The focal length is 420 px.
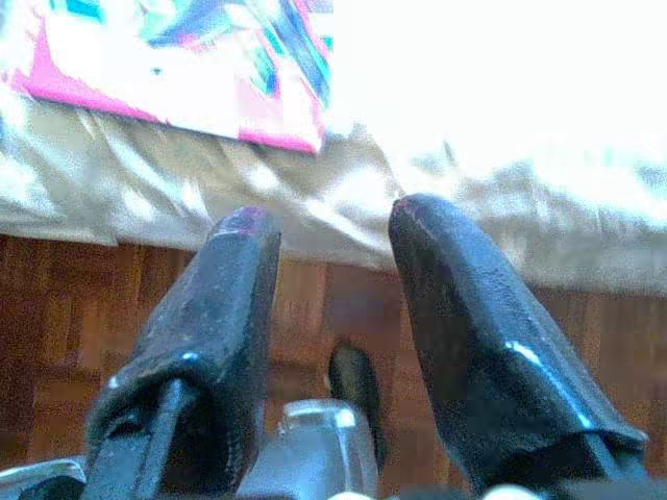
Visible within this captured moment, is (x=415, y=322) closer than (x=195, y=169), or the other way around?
(x=415, y=322)

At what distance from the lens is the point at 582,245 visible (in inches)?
11.74

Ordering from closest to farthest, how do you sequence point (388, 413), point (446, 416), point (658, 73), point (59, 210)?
1. point (446, 416)
2. point (658, 73)
3. point (59, 210)
4. point (388, 413)

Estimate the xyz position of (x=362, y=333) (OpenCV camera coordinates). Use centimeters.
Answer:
(4.7, 14.7, 69.6)

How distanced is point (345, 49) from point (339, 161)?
0.225 feet

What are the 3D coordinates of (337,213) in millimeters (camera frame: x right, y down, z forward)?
(2, -23, 296)

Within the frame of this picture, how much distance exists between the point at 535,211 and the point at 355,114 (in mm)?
135

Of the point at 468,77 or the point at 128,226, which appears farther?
the point at 128,226

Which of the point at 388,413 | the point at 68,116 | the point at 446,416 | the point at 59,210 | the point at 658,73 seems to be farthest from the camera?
the point at 388,413

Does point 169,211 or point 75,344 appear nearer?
point 169,211

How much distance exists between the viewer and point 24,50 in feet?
0.92

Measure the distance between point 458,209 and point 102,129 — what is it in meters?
0.28

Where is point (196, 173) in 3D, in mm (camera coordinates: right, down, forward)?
(-95, -50, 291)

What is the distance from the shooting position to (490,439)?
6.2 centimetres

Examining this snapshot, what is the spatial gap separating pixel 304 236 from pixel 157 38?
0.537ft

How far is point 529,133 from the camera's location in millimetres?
255

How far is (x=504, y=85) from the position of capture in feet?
0.83

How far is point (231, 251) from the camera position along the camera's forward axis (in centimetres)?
6.9

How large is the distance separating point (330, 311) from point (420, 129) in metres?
0.48

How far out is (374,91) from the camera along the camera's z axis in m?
0.26

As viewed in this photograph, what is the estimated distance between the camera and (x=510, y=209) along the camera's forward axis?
10.98 inches

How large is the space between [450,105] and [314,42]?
0.09 meters

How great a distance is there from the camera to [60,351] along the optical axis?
0.78m
